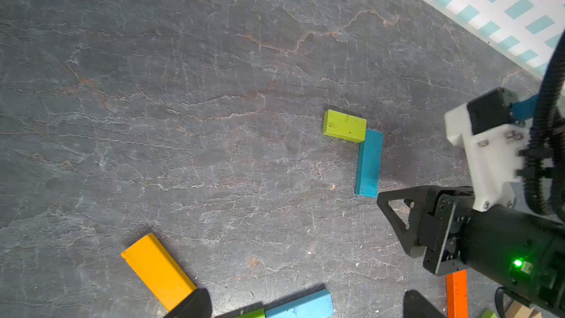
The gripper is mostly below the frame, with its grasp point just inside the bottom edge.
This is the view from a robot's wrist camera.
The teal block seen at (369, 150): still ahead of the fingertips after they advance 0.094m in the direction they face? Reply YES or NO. YES
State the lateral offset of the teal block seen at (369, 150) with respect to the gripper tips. right by 0.093m
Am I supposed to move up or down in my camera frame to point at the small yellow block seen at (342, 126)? up
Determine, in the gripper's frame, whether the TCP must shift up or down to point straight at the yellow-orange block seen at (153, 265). down
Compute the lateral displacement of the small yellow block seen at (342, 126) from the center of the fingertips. right by 0.053m
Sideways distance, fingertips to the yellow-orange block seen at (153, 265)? left by 0.159m
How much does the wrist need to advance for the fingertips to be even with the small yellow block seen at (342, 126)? ~0.229m
